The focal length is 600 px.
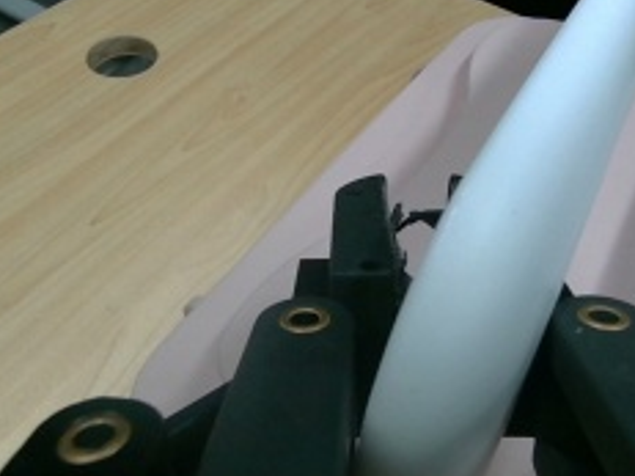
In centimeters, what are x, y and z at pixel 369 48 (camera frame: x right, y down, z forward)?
(4.2, -15.0, 46.9)

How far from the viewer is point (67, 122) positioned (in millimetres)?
403

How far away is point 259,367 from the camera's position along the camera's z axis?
7.1cm

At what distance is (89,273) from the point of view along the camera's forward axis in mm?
332

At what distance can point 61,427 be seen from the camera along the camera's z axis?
0.213 feet

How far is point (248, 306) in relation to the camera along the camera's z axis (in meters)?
0.18

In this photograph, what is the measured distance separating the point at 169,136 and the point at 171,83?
53mm

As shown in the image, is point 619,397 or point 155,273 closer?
point 619,397

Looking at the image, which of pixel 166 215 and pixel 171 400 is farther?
pixel 166 215

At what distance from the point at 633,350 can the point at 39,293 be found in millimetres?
313

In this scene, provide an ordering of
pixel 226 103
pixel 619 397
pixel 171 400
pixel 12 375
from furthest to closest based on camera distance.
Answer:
pixel 226 103 > pixel 12 375 > pixel 171 400 > pixel 619 397

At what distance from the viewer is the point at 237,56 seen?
1.490 feet

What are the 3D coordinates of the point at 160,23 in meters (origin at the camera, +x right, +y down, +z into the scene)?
(-0.120, -0.167, 0.475)

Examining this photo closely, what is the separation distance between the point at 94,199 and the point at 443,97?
0.733ft

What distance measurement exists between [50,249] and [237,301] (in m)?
0.21

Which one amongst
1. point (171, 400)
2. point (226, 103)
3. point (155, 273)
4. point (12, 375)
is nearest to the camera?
point (171, 400)

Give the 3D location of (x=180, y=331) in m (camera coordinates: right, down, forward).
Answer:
(-0.037, 0.026, 0.169)

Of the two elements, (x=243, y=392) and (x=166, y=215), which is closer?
(x=243, y=392)

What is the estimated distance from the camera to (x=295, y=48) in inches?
18.28

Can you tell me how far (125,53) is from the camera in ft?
1.48

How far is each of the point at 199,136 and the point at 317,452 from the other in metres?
0.36

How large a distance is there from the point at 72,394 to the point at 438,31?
1.255 ft

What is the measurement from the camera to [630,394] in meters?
0.06
